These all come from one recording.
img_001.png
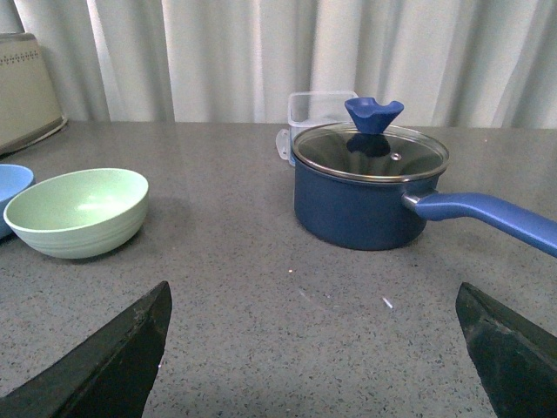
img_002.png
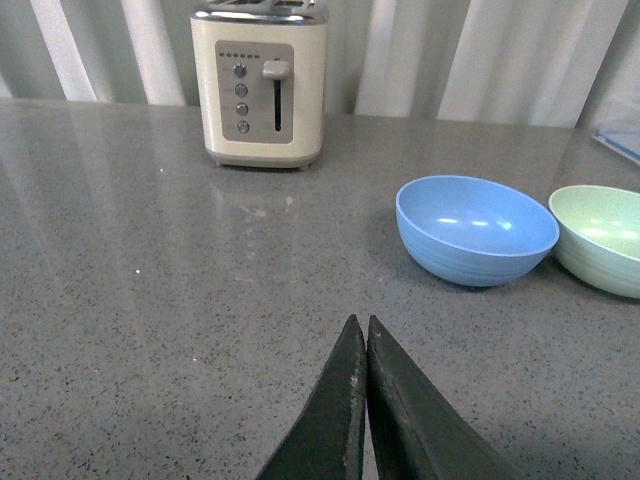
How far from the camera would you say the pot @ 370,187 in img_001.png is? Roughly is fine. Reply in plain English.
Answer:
13 inches from the camera.
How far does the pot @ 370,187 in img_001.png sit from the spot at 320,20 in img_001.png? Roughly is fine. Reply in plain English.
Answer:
19 inches
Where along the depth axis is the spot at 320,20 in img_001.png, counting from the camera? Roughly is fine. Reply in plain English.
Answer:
It's roughly 26 inches from the lens.
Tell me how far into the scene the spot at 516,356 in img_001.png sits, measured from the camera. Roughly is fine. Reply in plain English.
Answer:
It's 3 inches away.
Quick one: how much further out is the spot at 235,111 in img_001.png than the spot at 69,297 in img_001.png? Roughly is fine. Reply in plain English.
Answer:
Around 19 inches, I think.
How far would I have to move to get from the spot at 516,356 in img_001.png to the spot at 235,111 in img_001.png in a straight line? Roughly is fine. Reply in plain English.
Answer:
Somewhere around 31 inches.
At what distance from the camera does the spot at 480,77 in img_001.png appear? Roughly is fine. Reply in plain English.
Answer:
Around 29 inches.
